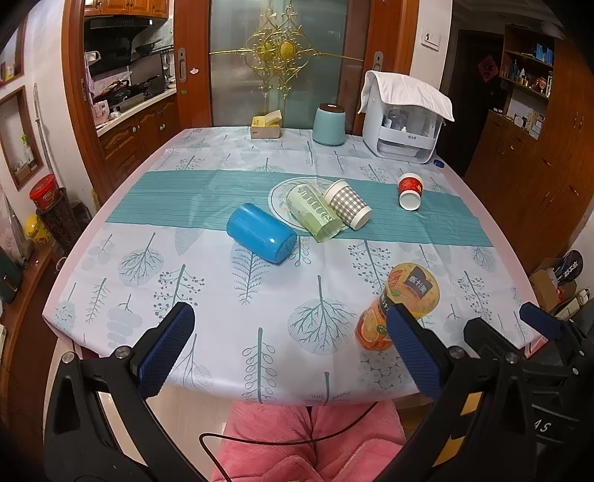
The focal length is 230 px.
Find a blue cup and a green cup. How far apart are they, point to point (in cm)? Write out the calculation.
Blue cup: at (262, 233), depth: about 43.3 cm
Green cup: at (314, 212), depth: about 48.8 cm
Offset across the image: about 11.3 cm
Depth offset = 48.8 - 43.3 = 5.5 cm
Distance = sqrt(offset across the image^2 + depth offset^2) = sqrt(11.3^2 + 5.5^2) = 12.6 cm
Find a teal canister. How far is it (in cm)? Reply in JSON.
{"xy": [329, 124], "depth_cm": 85.5}
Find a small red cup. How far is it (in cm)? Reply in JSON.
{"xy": [409, 186], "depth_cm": 60.4}
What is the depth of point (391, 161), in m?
0.875
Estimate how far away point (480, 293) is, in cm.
41.8
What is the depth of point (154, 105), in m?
1.837
